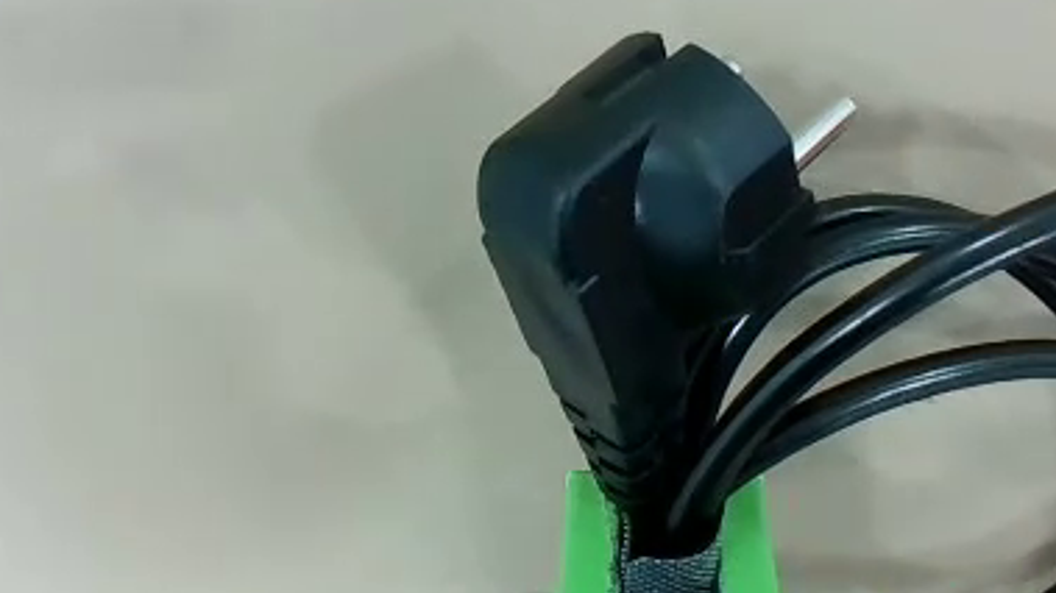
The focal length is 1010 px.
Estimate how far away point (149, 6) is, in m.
0.16
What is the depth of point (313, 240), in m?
0.17
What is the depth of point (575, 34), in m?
0.16
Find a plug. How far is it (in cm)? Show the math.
Position in the image: (642, 201)
Edges: (479, 191), (731, 322)
Size in the image = sqrt((731 - 479)^2 + (322 - 191)^2) = 284 px
Real size ≈ 3.1 cm
Depth = focal length * real size / size in the image = 1010 * 3.1 / 284 = 11.0 cm
